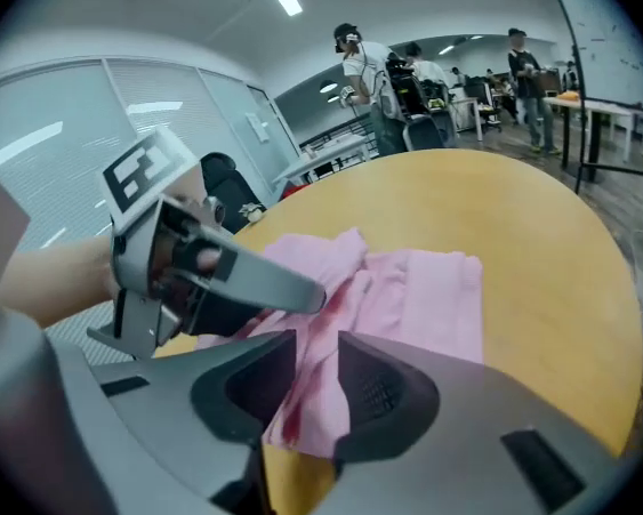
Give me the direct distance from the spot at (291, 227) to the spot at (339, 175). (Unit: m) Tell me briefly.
roughly 0.367 m
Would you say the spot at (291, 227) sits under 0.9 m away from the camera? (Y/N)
Y
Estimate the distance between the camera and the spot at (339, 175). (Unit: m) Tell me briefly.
Maybe 0.653 m.
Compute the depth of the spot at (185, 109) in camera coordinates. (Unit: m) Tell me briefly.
Somewhere near 0.906 m.
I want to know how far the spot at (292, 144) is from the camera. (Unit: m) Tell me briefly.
3.158 m from the camera.
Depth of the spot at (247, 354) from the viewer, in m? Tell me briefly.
I'd estimate 0.071 m.
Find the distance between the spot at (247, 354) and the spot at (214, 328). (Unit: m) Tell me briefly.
About 0.094 m, straight-line.
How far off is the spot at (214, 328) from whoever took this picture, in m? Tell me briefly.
Looks like 0.137 m.
